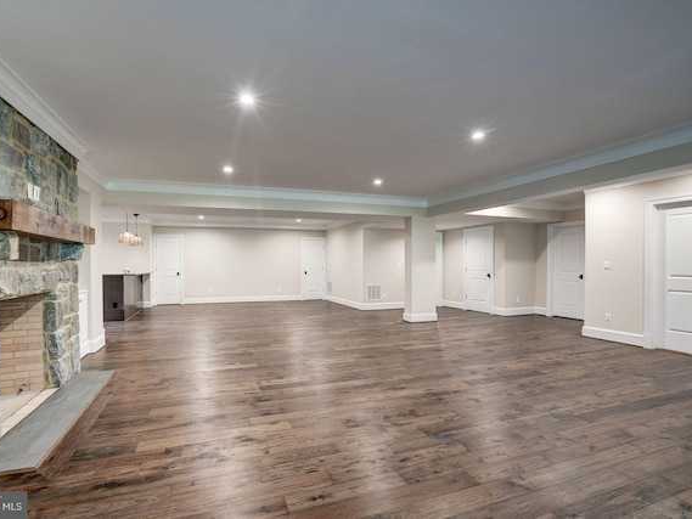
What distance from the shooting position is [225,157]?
13.5 ft

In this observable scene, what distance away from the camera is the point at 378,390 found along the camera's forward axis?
11.3 feet

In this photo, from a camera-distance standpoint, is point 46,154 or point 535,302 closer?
point 46,154

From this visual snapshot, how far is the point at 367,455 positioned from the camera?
2299 millimetres

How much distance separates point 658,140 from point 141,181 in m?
6.25

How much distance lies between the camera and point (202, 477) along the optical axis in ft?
6.67

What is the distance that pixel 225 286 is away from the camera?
10426 millimetres

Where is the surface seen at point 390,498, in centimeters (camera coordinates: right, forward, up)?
(23, 189, -125)

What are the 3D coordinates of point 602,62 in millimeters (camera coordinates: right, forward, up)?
(1582, 2305, 1220)

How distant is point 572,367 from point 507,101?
124 inches

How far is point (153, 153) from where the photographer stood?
395 centimetres

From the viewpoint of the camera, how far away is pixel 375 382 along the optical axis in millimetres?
3687

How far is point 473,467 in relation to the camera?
86.3 inches

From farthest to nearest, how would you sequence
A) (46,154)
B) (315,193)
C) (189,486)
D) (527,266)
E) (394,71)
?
(527,266) → (315,193) → (46,154) → (394,71) → (189,486)

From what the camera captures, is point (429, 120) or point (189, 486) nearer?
point (189, 486)

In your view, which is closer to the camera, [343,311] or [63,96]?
[63,96]

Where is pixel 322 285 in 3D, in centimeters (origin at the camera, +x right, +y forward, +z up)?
(-76, 1142, -81)

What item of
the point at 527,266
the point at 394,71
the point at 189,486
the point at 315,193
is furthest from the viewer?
the point at 527,266

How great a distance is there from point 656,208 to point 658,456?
4177mm

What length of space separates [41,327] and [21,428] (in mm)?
995

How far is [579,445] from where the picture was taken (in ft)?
8.16

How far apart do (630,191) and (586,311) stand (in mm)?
1950

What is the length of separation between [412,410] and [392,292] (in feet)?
21.5
